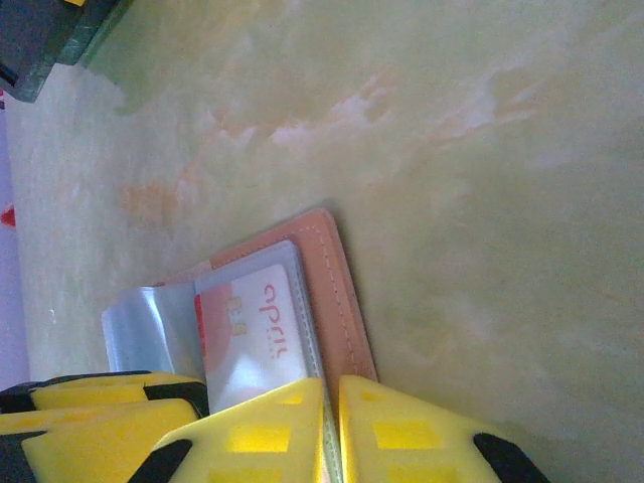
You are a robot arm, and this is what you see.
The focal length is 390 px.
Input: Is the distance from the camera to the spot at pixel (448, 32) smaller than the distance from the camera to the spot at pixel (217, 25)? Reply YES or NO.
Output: YES
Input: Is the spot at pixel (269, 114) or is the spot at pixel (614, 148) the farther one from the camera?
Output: the spot at pixel (269, 114)
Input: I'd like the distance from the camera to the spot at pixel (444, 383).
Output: ~0.080 m
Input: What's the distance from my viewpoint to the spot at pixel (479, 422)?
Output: ~0.070 m
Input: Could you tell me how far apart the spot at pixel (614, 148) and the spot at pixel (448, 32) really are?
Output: ~0.037 m
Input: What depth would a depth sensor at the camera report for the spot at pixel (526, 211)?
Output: ~0.067 m
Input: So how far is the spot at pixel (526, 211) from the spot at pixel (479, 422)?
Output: ~0.038 m
